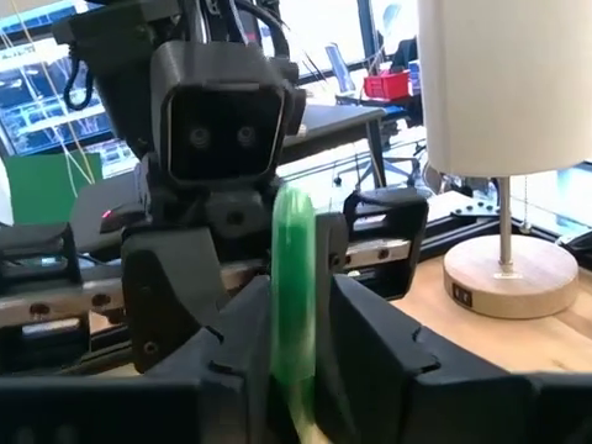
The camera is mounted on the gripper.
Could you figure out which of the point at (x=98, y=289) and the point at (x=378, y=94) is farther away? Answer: The point at (x=378, y=94).
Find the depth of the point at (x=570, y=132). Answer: 0.367 m.
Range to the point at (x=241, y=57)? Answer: 0.153 m.
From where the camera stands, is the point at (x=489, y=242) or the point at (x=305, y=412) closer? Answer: The point at (x=305, y=412).
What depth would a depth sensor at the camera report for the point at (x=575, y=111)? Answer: 0.361 m.
